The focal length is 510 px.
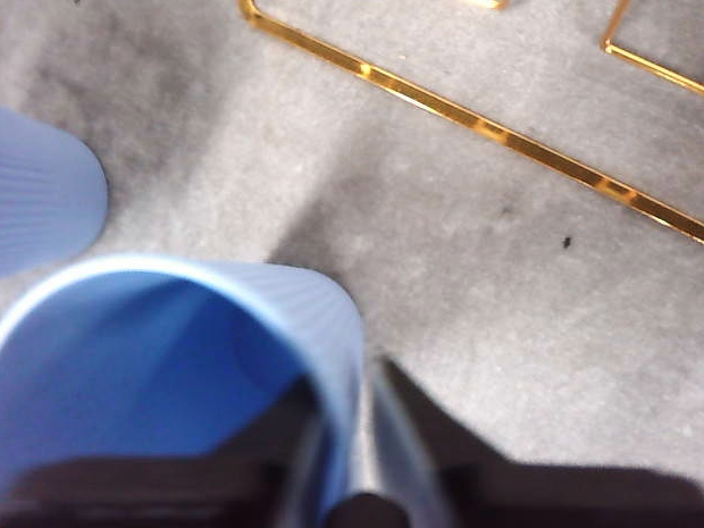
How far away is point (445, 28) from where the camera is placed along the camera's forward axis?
7.13 inches

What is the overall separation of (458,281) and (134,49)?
156mm

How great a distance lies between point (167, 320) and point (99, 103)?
0.346ft

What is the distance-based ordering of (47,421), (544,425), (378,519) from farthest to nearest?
(544,425) > (47,421) > (378,519)

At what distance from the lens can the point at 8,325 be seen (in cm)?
10.8

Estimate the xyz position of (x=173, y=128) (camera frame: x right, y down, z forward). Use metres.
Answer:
(-0.071, -0.054, 0.206)

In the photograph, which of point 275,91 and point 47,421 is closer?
point 47,421

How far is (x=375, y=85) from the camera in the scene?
0.188 m

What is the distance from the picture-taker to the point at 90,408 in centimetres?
13.0

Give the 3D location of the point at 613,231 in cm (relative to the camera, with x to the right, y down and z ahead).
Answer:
(9.1, -1.1, 17.7)

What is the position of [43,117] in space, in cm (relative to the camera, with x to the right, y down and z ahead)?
(-12.9, -6.1, 21.7)

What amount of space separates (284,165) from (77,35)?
0.101m

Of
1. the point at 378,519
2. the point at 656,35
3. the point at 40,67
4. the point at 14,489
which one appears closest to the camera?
the point at 14,489

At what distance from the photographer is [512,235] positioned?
0.605 feet

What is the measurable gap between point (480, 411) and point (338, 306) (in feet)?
0.233

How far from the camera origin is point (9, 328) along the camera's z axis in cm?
10.7

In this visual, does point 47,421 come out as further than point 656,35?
No

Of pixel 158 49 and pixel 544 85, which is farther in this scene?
pixel 158 49

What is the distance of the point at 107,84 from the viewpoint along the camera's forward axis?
0.209 m

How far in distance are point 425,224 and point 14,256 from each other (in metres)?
0.141

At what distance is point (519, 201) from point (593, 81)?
0.152 ft

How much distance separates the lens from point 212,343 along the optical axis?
190 mm

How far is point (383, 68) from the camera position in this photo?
187 millimetres
